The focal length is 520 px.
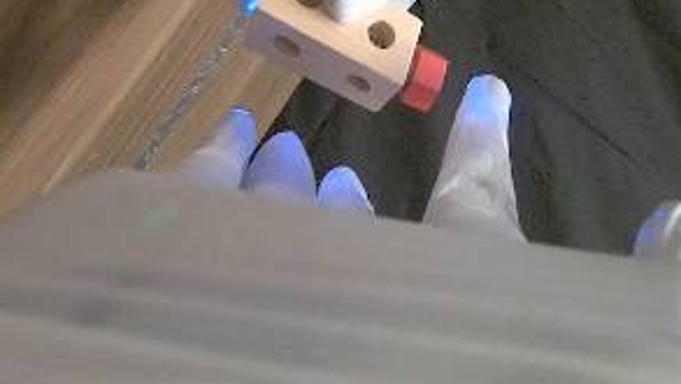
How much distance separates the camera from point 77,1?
24.9 centimetres

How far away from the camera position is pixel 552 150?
677mm

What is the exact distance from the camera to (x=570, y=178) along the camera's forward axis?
67.5 cm

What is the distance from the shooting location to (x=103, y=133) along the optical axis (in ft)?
1.118

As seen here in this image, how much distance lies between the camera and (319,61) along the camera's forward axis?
0.199 m

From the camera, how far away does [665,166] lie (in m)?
0.677

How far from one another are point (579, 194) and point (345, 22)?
59.0 centimetres

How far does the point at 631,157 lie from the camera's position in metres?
0.678

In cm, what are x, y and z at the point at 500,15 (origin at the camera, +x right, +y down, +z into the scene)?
(22.8, -23.1, 68.6)

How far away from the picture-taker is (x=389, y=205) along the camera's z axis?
0.667m

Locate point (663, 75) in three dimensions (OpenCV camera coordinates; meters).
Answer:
(0.472, -0.155, 0.682)

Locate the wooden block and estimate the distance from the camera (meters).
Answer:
[338,40], 0.188 meters
